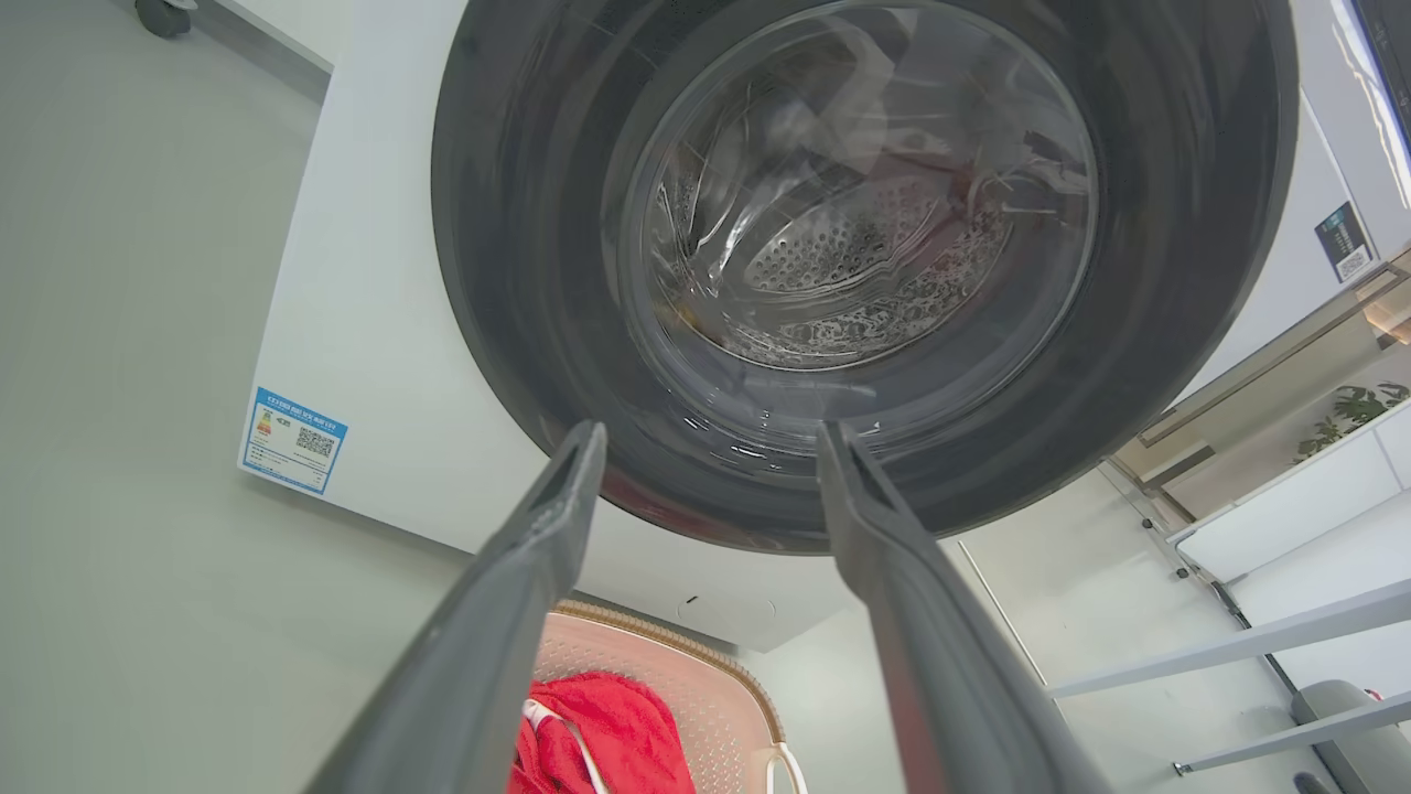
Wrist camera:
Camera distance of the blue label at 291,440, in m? Looks like 0.492 meters.
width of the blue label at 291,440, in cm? I'd estimate 8.7 centimeters.
